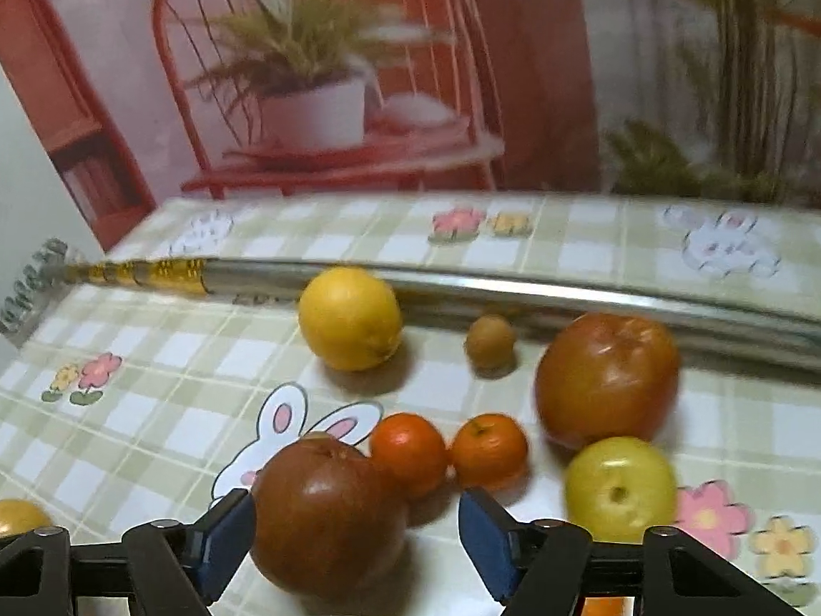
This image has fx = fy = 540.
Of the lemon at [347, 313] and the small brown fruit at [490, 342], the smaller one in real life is the small brown fruit.
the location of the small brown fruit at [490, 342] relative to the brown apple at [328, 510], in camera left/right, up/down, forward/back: 3.1 inches right, 2.5 inches up and 3.4 inches forward
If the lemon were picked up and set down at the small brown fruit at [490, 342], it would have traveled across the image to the right.
